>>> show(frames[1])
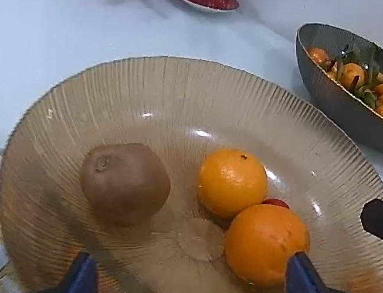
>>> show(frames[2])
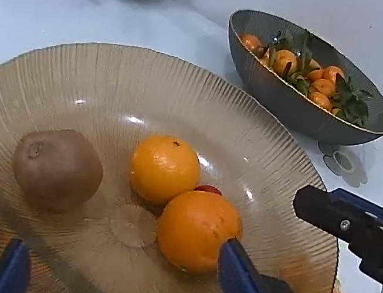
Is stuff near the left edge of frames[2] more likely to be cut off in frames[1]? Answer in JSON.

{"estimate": "no"}

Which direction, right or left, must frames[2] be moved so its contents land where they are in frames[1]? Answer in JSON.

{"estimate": "right"}

